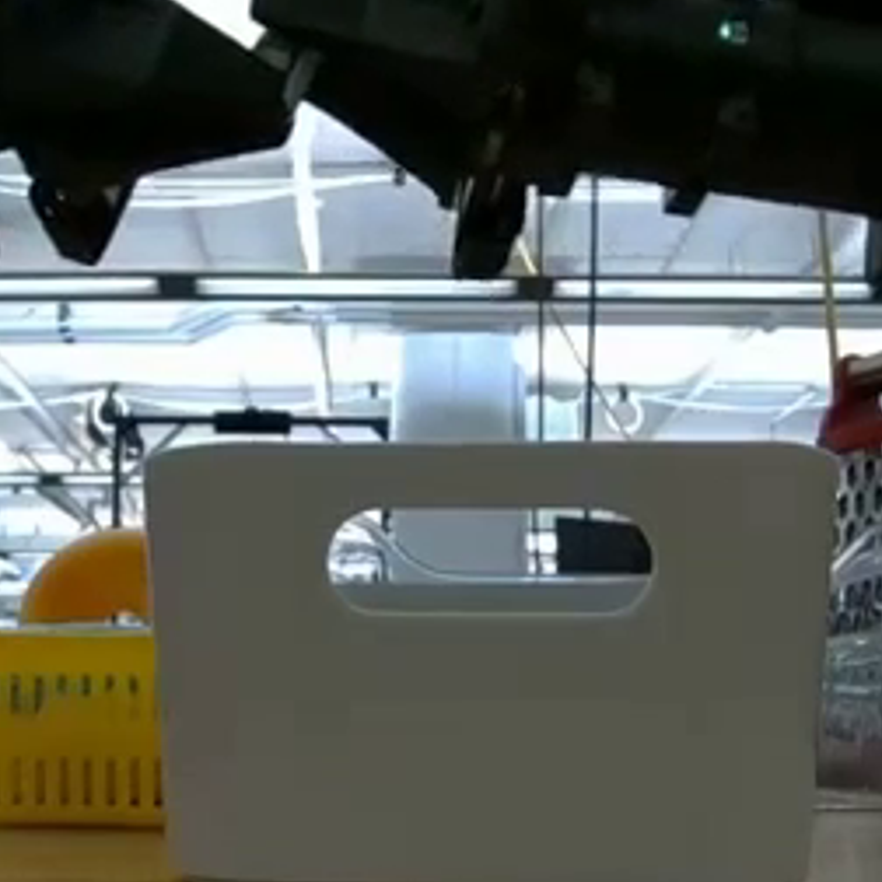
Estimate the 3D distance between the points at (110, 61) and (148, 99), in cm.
1.4
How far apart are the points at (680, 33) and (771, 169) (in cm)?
4.9
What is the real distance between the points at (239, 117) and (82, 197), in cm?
6.3
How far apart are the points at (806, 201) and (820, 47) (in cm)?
4.6
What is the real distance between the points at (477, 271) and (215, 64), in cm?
12.8
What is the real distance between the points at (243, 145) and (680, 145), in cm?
13.2
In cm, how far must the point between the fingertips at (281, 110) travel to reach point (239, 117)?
1.6
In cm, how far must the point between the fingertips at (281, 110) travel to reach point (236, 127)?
1.7
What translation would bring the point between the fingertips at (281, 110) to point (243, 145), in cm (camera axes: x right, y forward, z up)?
-1.2, 0.9, -0.7
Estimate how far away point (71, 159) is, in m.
0.361
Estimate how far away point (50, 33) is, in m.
0.325
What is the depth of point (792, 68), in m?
0.327
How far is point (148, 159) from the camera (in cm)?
35.8
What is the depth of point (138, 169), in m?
0.364
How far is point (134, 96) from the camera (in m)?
0.327
